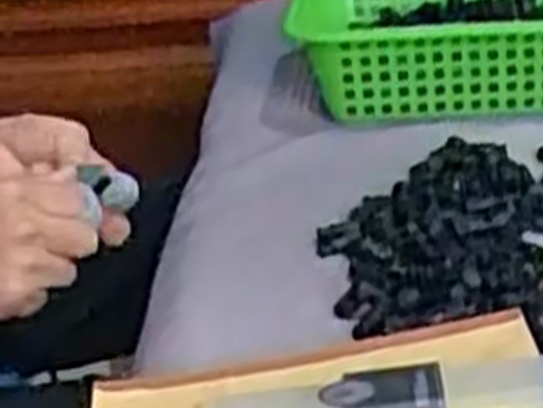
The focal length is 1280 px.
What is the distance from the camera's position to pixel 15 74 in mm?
1935

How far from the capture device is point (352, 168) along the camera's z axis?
2.847ft

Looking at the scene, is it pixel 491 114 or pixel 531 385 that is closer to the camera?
pixel 531 385

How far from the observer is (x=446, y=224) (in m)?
0.75

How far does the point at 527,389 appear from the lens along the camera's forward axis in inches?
20.78

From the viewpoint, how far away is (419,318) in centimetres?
65.5

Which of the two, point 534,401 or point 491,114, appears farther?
point 491,114

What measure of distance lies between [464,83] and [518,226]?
0.618 feet

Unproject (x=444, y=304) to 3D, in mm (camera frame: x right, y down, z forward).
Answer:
(89, 52, 655)

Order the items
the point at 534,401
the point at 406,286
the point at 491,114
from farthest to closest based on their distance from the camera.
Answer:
1. the point at 491,114
2. the point at 406,286
3. the point at 534,401

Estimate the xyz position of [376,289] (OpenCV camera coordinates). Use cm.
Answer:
(5.7, 4.7, 69.9)

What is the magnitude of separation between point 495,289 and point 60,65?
1335 millimetres

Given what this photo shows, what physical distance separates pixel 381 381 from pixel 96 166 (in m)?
0.33

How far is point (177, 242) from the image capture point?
0.83 m

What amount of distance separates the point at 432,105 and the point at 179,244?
226 mm

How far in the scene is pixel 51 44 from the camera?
1875 millimetres

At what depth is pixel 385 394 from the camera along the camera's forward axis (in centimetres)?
53.2

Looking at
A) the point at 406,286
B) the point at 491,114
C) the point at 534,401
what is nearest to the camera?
the point at 534,401

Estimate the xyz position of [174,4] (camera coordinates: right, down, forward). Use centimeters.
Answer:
(-13.4, -28.0, 185.1)

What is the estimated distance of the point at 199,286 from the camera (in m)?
0.78

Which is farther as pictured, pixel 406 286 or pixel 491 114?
pixel 491 114

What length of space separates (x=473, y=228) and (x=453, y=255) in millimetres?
41

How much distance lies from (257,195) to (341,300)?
0.645 feet
